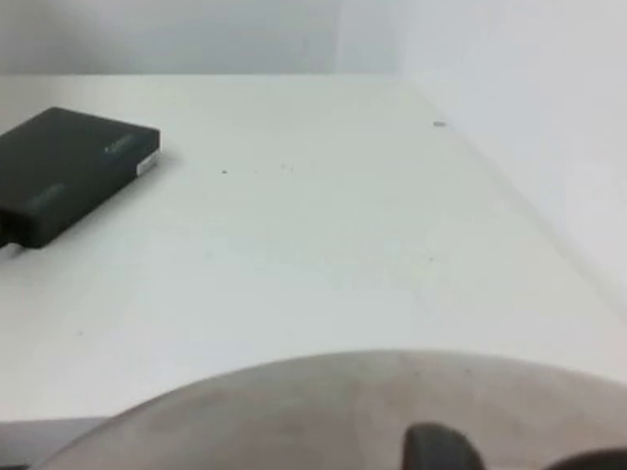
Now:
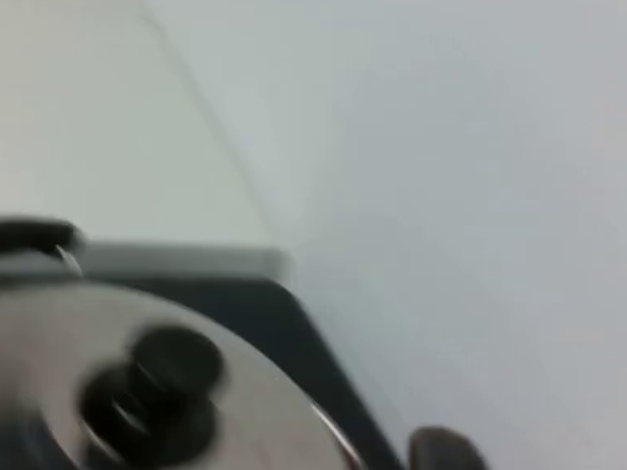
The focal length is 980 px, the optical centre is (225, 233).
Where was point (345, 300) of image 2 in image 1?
out of view
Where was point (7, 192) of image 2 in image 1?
[295, 338]
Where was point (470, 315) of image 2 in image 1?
out of view
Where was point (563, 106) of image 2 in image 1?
out of view
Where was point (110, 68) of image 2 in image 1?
[398, 180]
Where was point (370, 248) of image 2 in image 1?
out of view
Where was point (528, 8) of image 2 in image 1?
out of view
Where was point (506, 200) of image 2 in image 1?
out of view
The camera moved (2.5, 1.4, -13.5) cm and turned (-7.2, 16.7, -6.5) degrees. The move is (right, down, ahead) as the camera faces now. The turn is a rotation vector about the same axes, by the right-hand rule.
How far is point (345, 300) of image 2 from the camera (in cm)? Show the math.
In image 1: out of view, so can't triangulate
Estimated depth ≈ 75.1 cm
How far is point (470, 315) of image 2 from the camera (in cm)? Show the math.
In image 1: out of view, so can't triangulate
Estimated depth ≈ 62.7 cm
